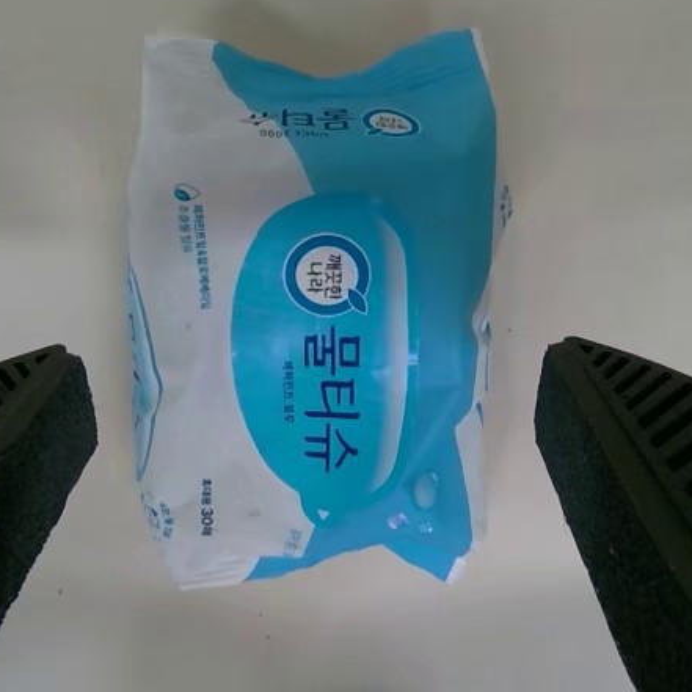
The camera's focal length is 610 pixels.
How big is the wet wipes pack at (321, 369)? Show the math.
Actual size ≈ 11.3 cm
Edges: (314, 78), (327, 558)
Apparent size = √((327 − 314)² + (558 − 78)²) = 480 px
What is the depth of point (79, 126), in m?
0.164
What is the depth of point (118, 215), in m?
0.170
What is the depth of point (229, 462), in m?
0.133
